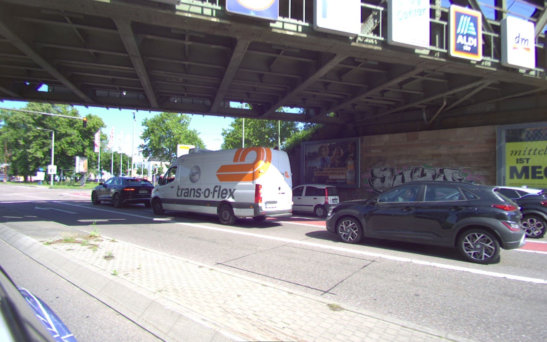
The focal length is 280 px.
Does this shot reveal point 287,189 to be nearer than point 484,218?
No

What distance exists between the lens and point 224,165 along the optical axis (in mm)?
9947

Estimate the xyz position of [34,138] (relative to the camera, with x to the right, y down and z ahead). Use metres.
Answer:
(-57.08, -7.45, 69.00)

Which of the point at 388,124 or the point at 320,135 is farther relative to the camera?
the point at 320,135

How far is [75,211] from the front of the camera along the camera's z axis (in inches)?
540

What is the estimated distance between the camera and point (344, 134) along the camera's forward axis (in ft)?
60.1

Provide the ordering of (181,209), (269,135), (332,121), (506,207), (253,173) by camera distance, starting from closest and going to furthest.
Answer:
(506,207) < (253,173) < (181,209) < (332,121) < (269,135)

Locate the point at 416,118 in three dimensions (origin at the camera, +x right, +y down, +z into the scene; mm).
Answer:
(8282, -2781, 15955)

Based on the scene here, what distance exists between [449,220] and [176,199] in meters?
9.34

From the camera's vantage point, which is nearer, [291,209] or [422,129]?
[291,209]

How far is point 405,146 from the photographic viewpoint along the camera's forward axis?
1497 centimetres

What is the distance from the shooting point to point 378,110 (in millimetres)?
15574

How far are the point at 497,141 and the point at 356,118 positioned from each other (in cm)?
706

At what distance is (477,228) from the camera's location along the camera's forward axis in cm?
548

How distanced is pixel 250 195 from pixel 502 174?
11133mm

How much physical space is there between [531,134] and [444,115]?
3.91 m

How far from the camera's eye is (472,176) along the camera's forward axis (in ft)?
43.3

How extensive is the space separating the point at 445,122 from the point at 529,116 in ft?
11.1

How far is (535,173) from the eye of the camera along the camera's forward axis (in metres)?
11.7

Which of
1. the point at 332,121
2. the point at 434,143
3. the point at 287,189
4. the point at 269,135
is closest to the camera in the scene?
the point at 287,189

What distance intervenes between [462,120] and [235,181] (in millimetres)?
12866

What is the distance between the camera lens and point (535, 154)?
1170 centimetres

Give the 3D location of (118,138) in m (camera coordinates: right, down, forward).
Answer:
(-33.25, -6.73, 62.56)
